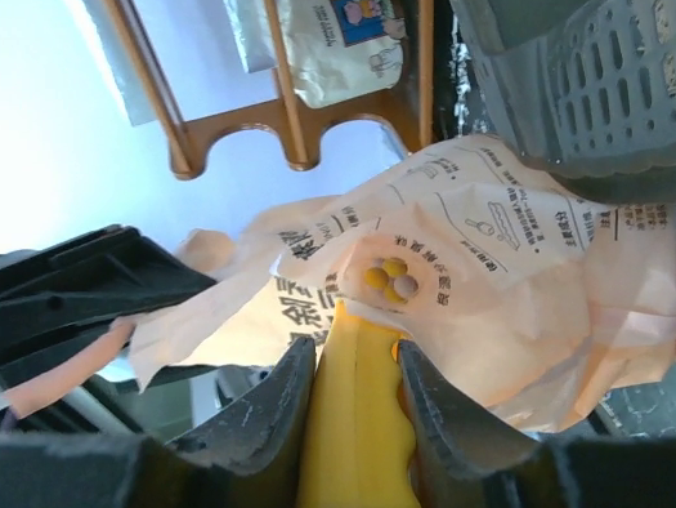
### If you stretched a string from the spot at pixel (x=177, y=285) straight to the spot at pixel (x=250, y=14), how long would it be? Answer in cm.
36.6

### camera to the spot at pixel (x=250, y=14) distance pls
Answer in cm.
52.8

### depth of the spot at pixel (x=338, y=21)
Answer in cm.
50.9

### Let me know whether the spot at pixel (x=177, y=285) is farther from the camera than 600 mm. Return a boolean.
False

